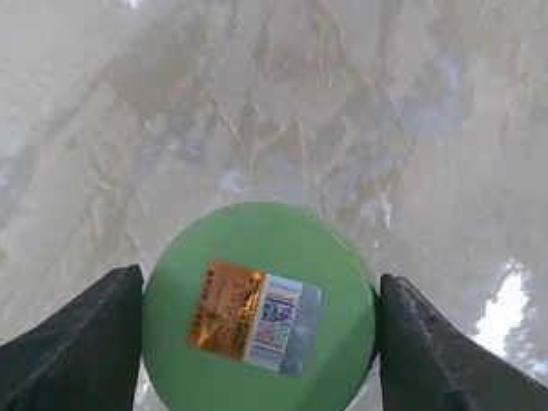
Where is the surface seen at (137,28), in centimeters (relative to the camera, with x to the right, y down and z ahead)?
(-4.6, -5.9, 23.7)

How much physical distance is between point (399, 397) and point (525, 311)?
0.103m

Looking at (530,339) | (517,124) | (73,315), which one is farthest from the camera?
(517,124)

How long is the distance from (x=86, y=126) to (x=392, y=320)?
0.438 feet

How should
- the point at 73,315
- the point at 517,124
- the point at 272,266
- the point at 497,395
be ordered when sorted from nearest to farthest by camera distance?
1. the point at 497,395
2. the point at 73,315
3. the point at 272,266
4. the point at 517,124

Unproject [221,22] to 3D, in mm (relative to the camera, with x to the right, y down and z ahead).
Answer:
(-18, -62, 238)

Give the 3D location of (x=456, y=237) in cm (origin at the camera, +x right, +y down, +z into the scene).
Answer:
(5.6, 1.0, 21.8)

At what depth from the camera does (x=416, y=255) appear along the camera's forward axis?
216 millimetres

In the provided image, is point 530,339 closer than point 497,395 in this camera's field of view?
No

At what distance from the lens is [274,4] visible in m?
0.241

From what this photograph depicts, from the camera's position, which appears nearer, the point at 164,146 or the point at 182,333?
the point at 182,333

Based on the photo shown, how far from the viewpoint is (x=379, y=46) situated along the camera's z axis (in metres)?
0.237

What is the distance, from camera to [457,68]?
235 mm

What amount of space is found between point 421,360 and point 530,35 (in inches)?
6.74

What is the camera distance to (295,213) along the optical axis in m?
0.146

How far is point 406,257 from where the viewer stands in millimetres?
216

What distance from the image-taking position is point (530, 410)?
0.270 feet

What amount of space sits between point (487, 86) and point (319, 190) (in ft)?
0.222

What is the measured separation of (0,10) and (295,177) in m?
0.115

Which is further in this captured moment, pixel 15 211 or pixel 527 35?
pixel 527 35

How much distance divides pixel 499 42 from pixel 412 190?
0.063m

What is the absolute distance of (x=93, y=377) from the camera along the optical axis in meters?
0.112

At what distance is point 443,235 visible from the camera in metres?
0.218
